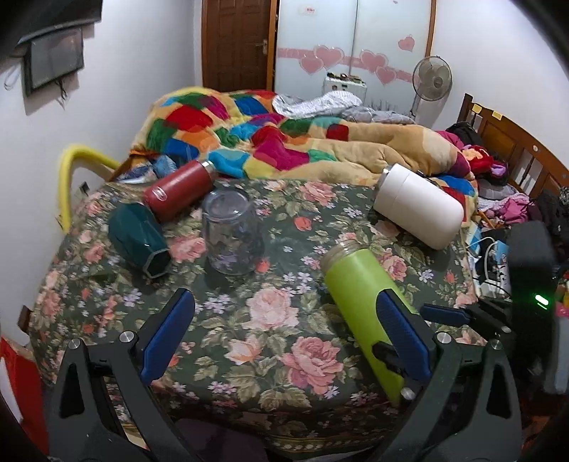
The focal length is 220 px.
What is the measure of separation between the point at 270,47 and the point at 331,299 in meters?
2.096

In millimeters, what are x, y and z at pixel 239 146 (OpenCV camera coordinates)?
(-157, -284, 701)

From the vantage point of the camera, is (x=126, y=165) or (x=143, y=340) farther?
(x=126, y=165)

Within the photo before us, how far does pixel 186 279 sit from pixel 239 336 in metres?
0.097

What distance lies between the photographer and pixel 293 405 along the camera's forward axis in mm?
160

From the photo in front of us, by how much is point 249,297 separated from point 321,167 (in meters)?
0.414

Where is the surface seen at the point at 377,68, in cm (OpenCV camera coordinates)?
(87.4, -151.5, 151.0)

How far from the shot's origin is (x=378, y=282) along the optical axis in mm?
190

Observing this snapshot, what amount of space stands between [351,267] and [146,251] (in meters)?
0.220

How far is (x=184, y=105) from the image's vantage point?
25.59 inches

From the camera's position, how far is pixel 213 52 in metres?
1.865

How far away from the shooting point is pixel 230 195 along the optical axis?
8.91 inches

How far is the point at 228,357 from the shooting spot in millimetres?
187

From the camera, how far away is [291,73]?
165.8 centimetres

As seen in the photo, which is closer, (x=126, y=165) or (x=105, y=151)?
(x=126, y=165)

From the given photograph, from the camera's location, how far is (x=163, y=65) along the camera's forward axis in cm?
137.4

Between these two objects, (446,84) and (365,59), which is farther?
(365,59)

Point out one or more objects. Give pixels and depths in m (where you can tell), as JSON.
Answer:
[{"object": "glass", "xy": [231, 235]}, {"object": "white flask", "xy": [419, 210], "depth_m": 0.257}, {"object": "bed", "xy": [319, 142], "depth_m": 0.672}]
